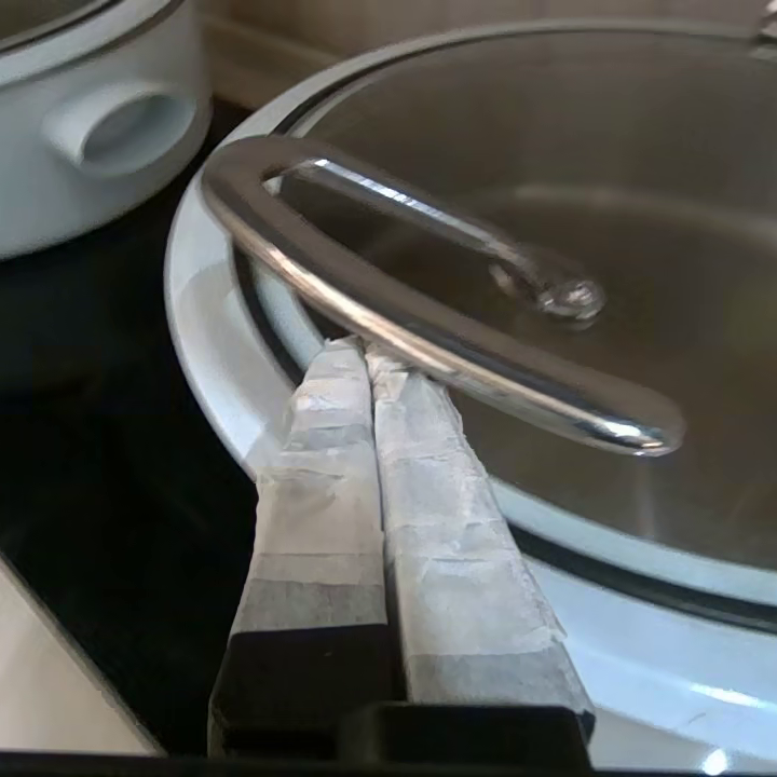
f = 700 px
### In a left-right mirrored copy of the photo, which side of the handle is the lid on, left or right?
left

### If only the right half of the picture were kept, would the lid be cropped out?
no

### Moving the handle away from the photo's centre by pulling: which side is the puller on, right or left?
left

